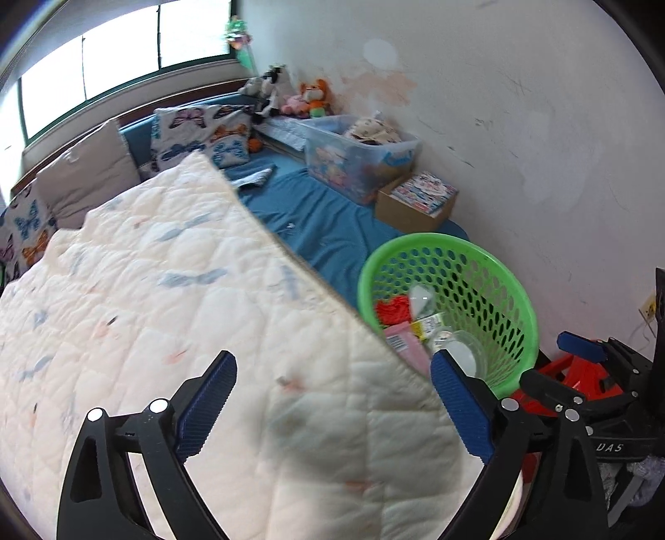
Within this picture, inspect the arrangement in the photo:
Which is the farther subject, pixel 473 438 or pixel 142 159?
pixel 142 159

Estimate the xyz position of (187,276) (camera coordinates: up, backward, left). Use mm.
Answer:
(7, -257, 162)

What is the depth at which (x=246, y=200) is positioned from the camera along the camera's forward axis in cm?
91.2

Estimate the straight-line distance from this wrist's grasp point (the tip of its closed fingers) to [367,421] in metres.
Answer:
0.088

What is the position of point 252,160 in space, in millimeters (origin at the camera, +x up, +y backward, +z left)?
(648, -1201, 420)

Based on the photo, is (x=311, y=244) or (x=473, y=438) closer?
(x=473, y=438)

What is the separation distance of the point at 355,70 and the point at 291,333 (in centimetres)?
122.7

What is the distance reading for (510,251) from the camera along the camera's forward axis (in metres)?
0.773

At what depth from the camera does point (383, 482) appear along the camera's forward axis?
14.1 cm

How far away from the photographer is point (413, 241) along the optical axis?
0.377 meters

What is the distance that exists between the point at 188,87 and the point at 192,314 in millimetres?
2181

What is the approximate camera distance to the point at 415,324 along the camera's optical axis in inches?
16.78

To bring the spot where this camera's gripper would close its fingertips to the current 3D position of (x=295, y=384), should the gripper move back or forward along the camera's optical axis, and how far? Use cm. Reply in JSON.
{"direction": "forward", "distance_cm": 6.1}

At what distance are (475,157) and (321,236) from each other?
616 millimetres

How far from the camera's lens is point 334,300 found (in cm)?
25.0

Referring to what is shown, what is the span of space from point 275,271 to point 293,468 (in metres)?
0.189

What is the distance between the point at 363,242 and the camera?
778 mm

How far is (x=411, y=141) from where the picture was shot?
0.799 m

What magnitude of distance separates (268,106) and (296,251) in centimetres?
104.6

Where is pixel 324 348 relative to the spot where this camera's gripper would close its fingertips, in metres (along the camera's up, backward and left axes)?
(-0.021, -0.083, 0.005)

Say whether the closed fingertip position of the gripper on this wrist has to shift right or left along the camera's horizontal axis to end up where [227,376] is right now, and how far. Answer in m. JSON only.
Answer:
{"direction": "left", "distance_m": 0.045}

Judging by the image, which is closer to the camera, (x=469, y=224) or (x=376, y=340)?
(x=376, y=340)

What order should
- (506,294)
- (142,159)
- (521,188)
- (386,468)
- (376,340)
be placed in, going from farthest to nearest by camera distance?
(142,159) > (521,188) > (506,294) > (376,340) > (386,468)

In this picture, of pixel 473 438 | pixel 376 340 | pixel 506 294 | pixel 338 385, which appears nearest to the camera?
pixel 473 438

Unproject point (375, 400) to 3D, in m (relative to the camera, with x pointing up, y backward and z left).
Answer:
(-0.093, -0.185, -0.035)

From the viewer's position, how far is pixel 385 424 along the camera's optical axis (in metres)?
0.172

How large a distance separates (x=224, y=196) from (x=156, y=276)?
0.170 m
